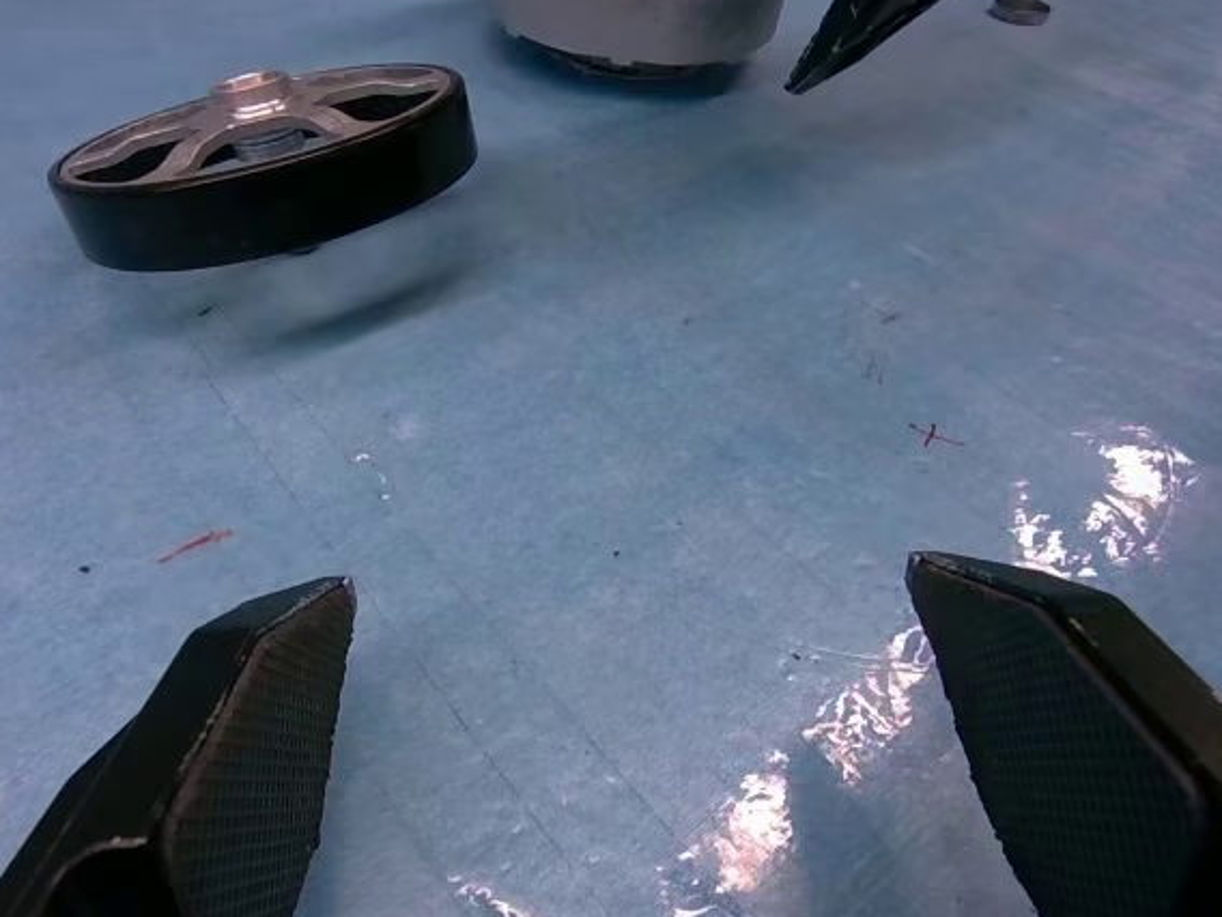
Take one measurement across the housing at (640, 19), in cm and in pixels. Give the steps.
Real size ≈ 8.3 cm
Edges: (493, 19), (777, 19)
Size in pixels = 777 - 493 = 284 px
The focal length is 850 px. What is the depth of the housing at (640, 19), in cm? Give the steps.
Depth = focal length × real size / size in pixels = 850 × 8.3 / 284 = 24.8 cm
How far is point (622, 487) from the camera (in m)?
0.14
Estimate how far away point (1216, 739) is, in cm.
6.2
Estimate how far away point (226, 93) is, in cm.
16.7
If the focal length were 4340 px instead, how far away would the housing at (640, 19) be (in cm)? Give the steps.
Depth = focal length × real size / size in pixels = 4340 × 8.3 / 284 = 126.8 cm
